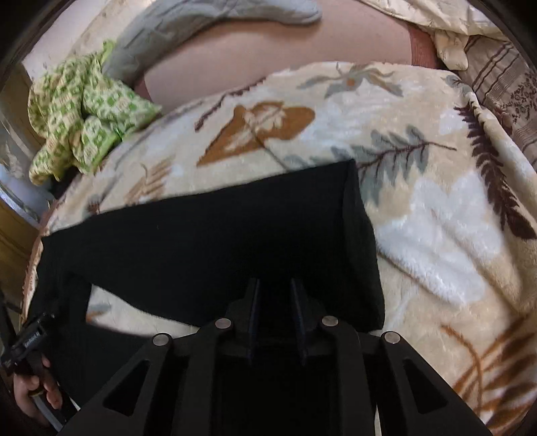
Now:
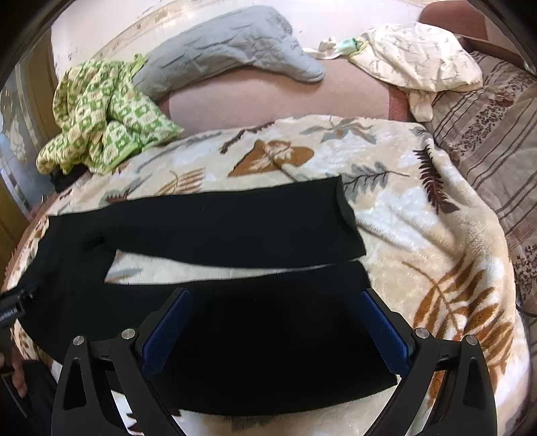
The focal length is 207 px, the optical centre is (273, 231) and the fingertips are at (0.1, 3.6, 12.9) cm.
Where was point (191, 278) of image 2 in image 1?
[152, 328]
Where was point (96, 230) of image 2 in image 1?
[70, 258]
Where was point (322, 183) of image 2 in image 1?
[324, 175]
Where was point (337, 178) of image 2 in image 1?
[347, 165]
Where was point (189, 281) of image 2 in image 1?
[146, 337]
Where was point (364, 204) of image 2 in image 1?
[394, 208]
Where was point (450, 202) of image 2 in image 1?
[523, 215]
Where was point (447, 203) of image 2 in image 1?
[519, 217]
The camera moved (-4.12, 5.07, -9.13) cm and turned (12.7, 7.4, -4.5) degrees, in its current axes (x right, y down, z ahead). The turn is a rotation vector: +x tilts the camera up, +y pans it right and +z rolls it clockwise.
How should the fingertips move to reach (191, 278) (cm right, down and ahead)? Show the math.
In image 1: (152, 328)
Lens distortion: too large to triangulate
Estimated depth ≈ 18.9 cm
Right of the camera ≈ -8.1 cm
Down from the camera ≈ 4.6 cm
From the fingertips = (right, down, depth) − fingertips = (-8.1, 4.6, 18.9) − (0.1, 3.6, 12.9) = (-8.2, 1.0, 6.0) cm
If I closed now, would that point be between the fingertips? no
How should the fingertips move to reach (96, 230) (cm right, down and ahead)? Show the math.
In image 1: (70, 258)
Lens distortion: too large to triangulate
Estimated depth ≈ 21.2 cm
Right of the camera ≈ -25.0 cm
Down from the camera ≈ -0.2 cm
From the fingertips = (right, down, depth) − fingertips = (-25.0, -0.2, 21.2) − (0.1, 3.6, 12.9) = (-25.1, -3.8, 8.3) cm
If I closed now, would that point be between the fingertips? no
